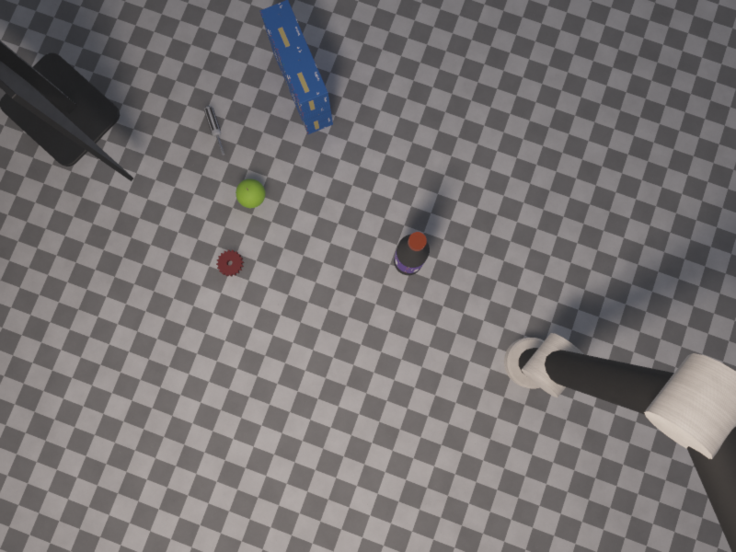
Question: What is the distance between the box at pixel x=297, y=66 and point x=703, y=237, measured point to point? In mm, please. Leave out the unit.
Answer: 897

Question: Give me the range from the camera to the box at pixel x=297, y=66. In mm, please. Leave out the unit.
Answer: 1073

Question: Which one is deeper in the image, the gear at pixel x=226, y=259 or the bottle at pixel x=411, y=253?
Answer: gear

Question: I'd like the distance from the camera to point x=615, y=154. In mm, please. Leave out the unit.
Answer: 1214

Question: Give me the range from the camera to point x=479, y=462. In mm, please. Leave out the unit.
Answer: 1136

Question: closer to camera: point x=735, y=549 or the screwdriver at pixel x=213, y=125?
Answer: point x=735, y=549

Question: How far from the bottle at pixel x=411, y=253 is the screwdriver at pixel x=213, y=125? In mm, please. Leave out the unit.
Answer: 528

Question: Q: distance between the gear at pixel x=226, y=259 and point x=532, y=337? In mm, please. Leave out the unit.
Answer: 646

